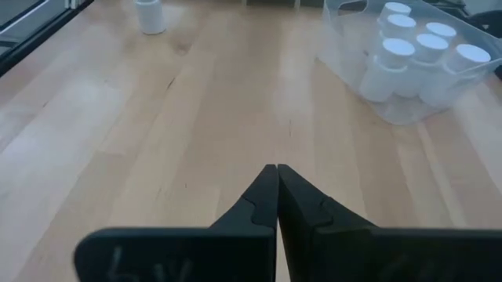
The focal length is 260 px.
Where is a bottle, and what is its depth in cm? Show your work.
Location: (387, 66)
Opposite edges: (371, 62), (401, 77)
Size in pixels = √((401 - 371)² + (77 - 62)²) = 34 px
True size ≈ 3.9 cm
Distance from the camera = focal length × true size / size in pixels = 260 × 3.9 / 34 = 29.8 cm
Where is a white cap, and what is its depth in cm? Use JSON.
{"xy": [469, 56], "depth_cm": 28.5}
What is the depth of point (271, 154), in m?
0.279
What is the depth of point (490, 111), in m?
0.338
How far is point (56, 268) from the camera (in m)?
0.200
